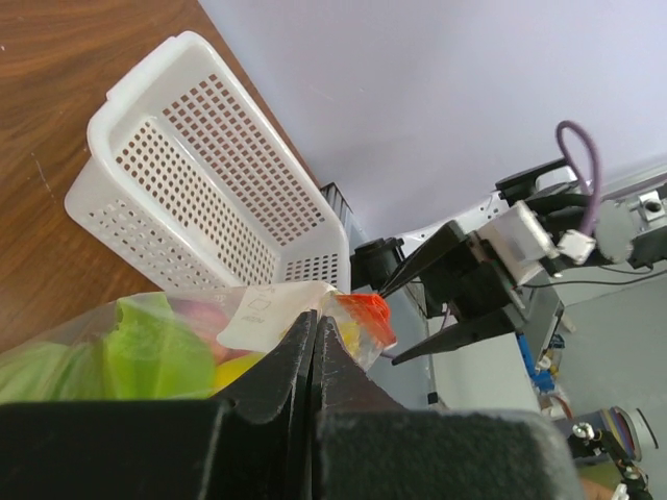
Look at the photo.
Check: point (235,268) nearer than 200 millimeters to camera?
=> No.
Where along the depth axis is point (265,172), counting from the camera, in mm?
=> 550 millimeters.
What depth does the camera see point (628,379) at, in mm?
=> 2441 millimeters.
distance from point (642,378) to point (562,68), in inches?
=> 94.9 inches.
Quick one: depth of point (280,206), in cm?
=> 58.5 centimeters.
